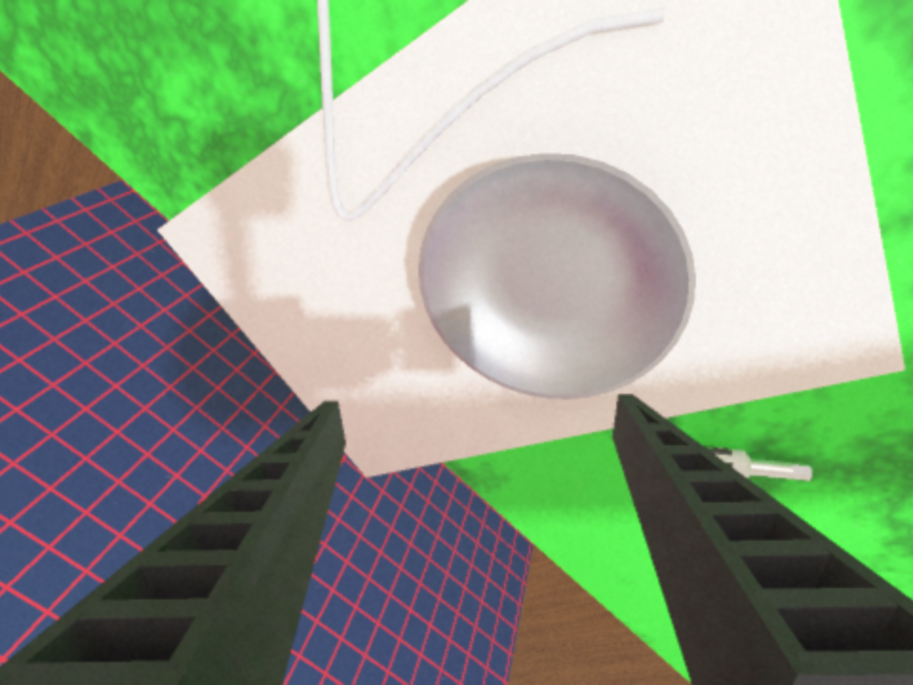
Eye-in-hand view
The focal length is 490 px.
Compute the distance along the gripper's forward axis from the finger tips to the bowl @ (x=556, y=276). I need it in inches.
5.2 in
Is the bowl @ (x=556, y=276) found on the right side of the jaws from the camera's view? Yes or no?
yes
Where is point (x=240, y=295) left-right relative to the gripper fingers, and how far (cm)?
16.2 cm left
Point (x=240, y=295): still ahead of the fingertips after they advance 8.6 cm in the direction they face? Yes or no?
yes
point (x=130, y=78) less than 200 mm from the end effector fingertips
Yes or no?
no
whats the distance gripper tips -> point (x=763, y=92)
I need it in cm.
17.8 cm
